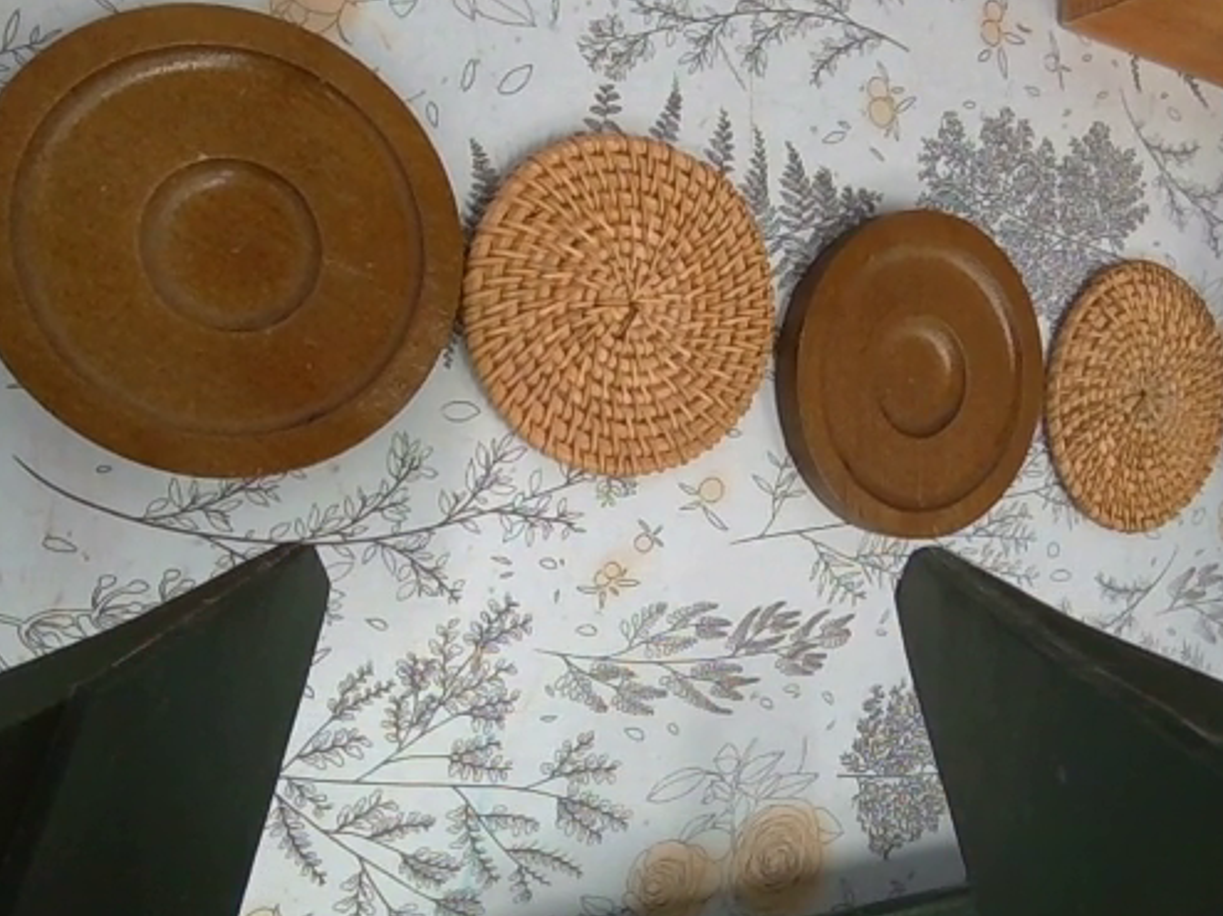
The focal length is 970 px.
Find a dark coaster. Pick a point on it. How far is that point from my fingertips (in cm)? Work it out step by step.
Where the fingertips would meet: pixel (607, 562), depth ≈ 14.9 cm
Dark coaster: pixel (211, 236), depth ≈ 22.5 cm
Forward = object depth - fingertip depth = 22.5 - 14.9 = 7.6 cm
Right of the fingertips ≈ -9.5 cm
Down from the fingertips ≈ -6.7 cm
Straight-line distance = √(forward² + right² + down²) = √(7.6² + (-9.5)² + (-6.7)²) = 13.9 cm
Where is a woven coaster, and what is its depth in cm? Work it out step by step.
Pixel: (617, 305)
Edges: (618, 137), (618, 474)
Apparent span = 474 - 137 = 337 px
Actual span ≈ 9.5 cm
Distance from the camera = focal length × actual span / apparent span = 970 × 9.5 / 337 = 27.3 cm
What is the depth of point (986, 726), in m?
0.117
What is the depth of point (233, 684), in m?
0.116
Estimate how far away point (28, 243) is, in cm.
20.6
